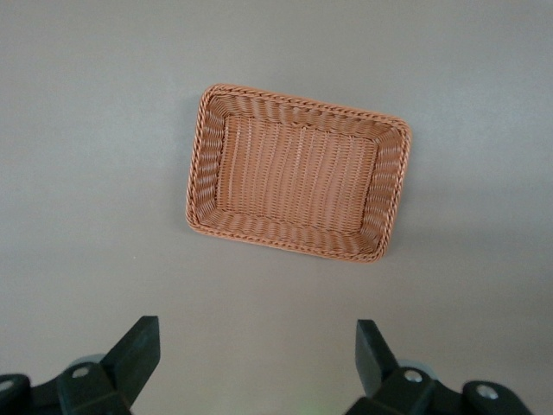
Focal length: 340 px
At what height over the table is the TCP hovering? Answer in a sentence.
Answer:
I'd estimate 460 mm.
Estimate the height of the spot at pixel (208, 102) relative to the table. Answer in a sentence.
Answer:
It's 61 mm up.
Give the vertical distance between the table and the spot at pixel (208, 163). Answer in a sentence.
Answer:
It's 34 mm up.
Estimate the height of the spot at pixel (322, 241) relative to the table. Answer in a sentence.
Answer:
Its height is 29 mm.
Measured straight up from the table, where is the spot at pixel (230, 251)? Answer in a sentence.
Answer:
Its height is 0 mm.
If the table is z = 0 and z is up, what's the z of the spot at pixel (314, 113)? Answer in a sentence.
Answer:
Its height is 45 mm.
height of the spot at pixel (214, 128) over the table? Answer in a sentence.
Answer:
Its height is 31 mm.
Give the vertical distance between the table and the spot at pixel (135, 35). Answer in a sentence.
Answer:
It's 0 mm up.
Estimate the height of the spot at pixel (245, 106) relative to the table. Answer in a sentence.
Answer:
It's 27 mm up.
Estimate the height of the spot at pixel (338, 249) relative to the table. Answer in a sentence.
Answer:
It's 49 mm up.
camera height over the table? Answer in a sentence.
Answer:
The camera is at 613 mm.
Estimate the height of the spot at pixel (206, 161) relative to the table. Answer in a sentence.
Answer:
Its height is 40 mm.
